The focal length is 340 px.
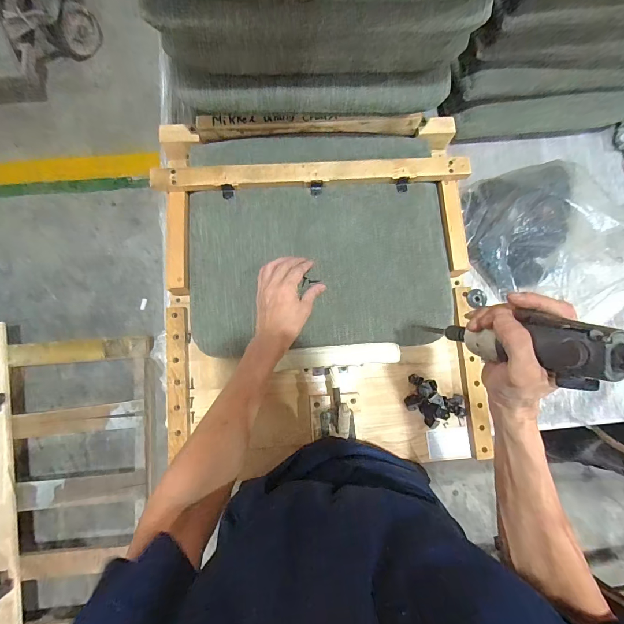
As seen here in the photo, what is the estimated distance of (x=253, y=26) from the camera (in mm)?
405

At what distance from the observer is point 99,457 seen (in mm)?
1241

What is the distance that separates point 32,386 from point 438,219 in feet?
4.968

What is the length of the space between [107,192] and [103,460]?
105.4cm

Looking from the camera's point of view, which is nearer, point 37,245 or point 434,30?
point 434,30

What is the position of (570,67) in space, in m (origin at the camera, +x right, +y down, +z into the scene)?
(0.468, -0.443, 0.616)

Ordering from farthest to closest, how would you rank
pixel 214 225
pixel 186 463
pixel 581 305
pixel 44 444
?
pixel 44 444 → pixel 581 305 → pixel 214 225 → pixel 186 463

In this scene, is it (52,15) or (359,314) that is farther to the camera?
(52,15)

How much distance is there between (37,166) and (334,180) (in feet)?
4.843

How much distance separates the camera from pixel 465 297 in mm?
612

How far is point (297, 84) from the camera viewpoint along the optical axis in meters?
0.508

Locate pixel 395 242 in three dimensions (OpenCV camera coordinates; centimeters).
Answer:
(14.2, -11.7, 57.9)

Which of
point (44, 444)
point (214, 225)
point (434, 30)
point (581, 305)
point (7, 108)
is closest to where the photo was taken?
point (434, 30)

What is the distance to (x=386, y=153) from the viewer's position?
24.37 inches

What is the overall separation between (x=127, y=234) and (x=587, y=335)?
1531 mm

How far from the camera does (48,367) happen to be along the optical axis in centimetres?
127.6

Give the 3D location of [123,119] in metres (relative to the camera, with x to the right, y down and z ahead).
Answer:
(-0.766, -0.780, 1.382)

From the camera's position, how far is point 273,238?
56.4 cm

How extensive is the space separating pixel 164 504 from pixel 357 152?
0.594m

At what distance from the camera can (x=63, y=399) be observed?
1.298 metres

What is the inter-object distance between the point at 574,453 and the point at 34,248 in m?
1.987

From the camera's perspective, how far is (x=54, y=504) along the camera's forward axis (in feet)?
3.710

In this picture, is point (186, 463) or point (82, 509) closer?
point (186, 463)
